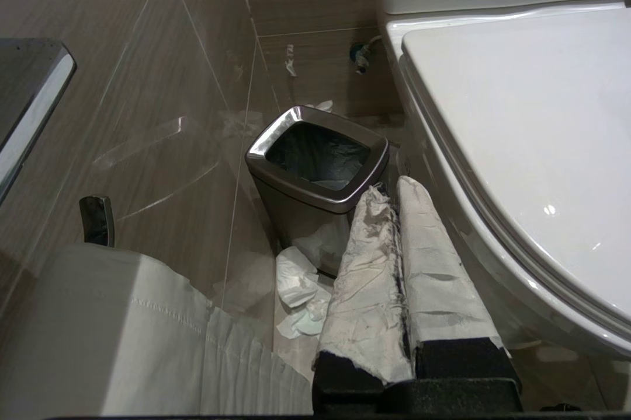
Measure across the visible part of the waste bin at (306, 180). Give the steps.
Real span: about 28.0 cm
Edges: (279, 239), (336, 115)
Span in pixels = sqrt((336 - 279)^2 + (239 - 115)^2) = 136 px
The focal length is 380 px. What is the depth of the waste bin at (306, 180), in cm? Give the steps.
Distance = focal length * real span / span in pixels = 380 * 28.0 / 136 = 78.2 cm
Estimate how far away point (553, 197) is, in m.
0.38
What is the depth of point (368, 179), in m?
0.61
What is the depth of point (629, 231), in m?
0.36
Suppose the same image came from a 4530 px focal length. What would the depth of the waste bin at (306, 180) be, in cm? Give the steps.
Distance = focal length * real span / span in pixels = 4530 * 28.0 / 136 = 932.6 cm
